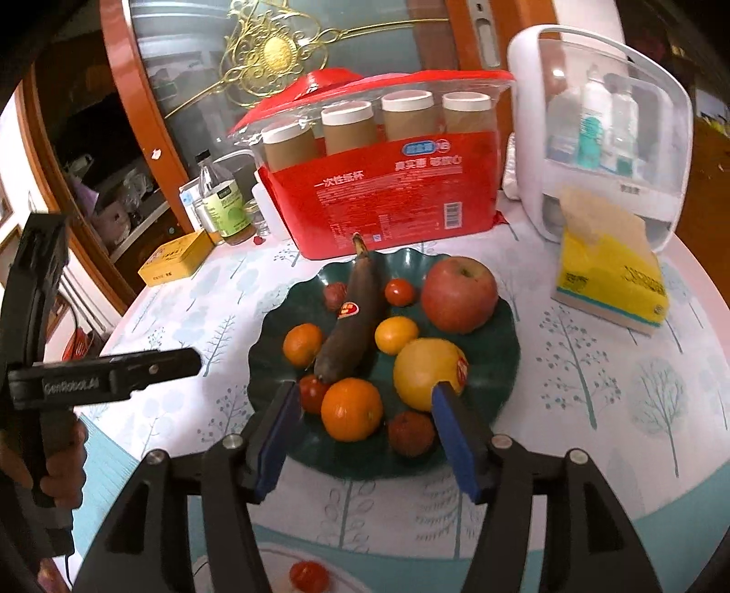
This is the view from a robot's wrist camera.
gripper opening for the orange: 4.5 centimeters
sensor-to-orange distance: 17.7 centimeters
